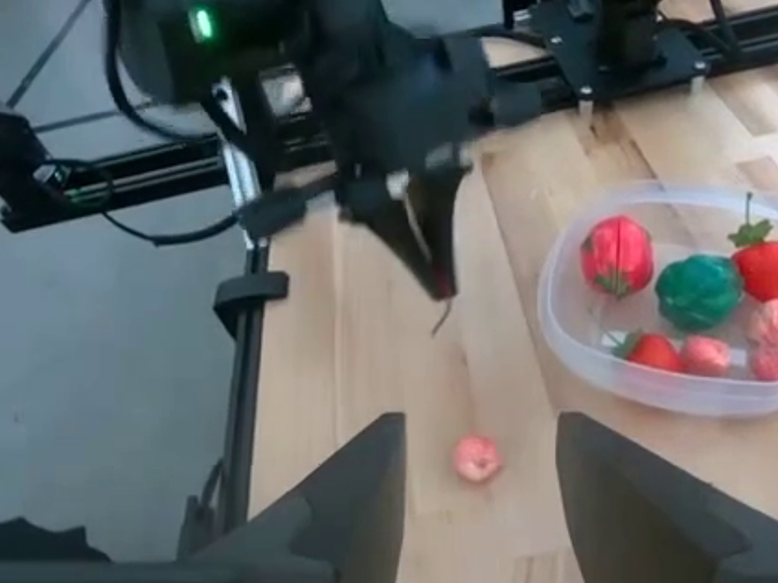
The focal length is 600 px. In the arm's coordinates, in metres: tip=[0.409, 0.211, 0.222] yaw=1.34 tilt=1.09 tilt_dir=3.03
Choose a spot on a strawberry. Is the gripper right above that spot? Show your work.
Strawberry: pixel (762, 258)
Spot straight below the gripper: below the picture
Offset right in the picture ≈ 0.157 m
Offset up in the picture ≈ 0.222 m
Picture right, in the arm's axes = (cos(yaw), sin(yaw)) = (cos(1.34), sin(1.34)) = (0.229, 0.973)
Picture up, in the arm's axes = (-sin(yaw), cos(yaw)) = (-0.973, 0.229)
Move = offset right × picture right + offset up × picture up = 0.157 × (0.229, 0.973) + 0.222 × (-0.973, 0.229) = (-0.180, 0.204) m
Goal = tip + move = (0.409, 0.211) + (-0.180, 0.204) = (0.229, 0.415) m
Distance to move = √((-0.180)² + 0.204²) = 0.272 m
Lined up (within 0.02 m)? 0.272 ≥ 0.02, so no
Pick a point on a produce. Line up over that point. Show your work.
Produce: pixel (697, 287)
Spot straight below the gripper: below the picture
Offset right in the picture ≈ 0.110 m
Offset up in the picture ≈ 0.197 m
Picture right, in the arm's axes = (cos(yaw), sin(yaw)) = (cos(1.34), sin(1.34)) = (0.229, 0.973)
Picture up, in the arm's axes = (-sin(yaw), cos(yaw)) = (-0.973, 0.229)
Move = offset right × picture right + offset up × picture up = 0.110 × (0.229, 0.973) + 0.197 × (-0.973, 0.229) = (-0.166, 0.152) m
Goal = tip + move = (0.409, 0.211) + (-0.166, 0.152) = (0.243, 0.363) m
Distance to move = √((-0.166)² + 0.152²) = 0.225 m
Lined up before the move (within 0.02 m)? 0.225 ≥ 0.02, so no
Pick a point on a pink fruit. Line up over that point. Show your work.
Pink fruit: pixel (477, 453)
Spot straight below the gripper: below the picture
Offset right in the picture ≈ -0.032 m
Offset up in the picture ≈ 0.116 m
Picture right, in the arm's axes = (cos(yaw), sin(yaw)) = (cos(1.34), sin(1.34)) = (0.229, 0.973)
Picture up, in the arm's axes = (-sin(yaw), cos(yaw)) = (-0.973, 0.229)
Move = offset right × picture right + offset up × picture up = -0.032 × (0.229, 0.973) + 0.116 × (-0.973, 0.229) = (-0.120, -0.005) m
Goal = tip + move = (0.409, 0.211) + (-0.120, -0.005) = (0.289, 0.206) m
Distance to move = √((-0.120)² + (-0.005)²) = 0.120 m
Lined up before the move (within 0.02 m)? 0.120 ≥ 0.02, so no
